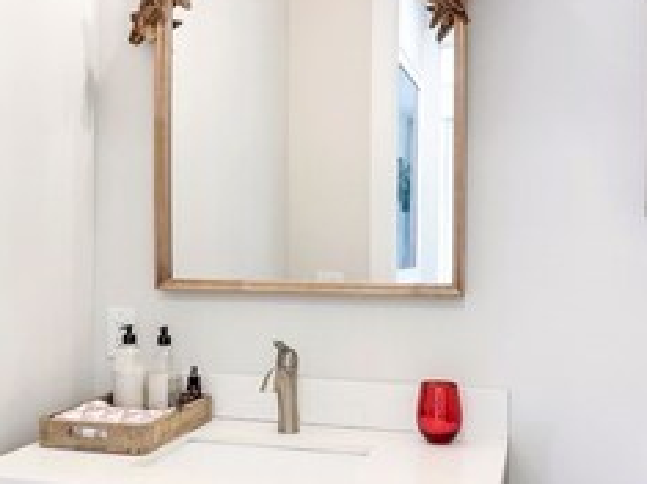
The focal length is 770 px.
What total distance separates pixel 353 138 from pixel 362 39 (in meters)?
0.21

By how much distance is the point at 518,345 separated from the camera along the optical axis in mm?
1613

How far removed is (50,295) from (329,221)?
0.64m

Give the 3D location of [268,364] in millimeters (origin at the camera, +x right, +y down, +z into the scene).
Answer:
(-129, 284, 1763)

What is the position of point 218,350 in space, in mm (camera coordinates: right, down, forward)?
(-248, 256, 1788)

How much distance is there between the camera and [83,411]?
5.04ft

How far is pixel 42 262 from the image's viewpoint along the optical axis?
1.66 meters

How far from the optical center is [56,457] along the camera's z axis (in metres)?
1.41

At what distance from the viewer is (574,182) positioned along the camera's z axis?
160 centimetres

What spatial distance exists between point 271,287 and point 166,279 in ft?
0.84

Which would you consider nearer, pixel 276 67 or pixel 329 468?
pixel 329 468

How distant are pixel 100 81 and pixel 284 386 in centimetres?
87

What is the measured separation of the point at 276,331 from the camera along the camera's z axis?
175 centimetres

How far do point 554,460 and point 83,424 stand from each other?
0.95 m

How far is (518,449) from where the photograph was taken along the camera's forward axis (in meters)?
1.61

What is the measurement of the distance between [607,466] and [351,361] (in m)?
0.57

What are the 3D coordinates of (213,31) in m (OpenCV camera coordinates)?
(-0.26, -0.49, 1.79)

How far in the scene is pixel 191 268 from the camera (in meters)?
1.78

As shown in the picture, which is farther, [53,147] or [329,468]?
[53,147]

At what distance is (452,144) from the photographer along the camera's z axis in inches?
63.8
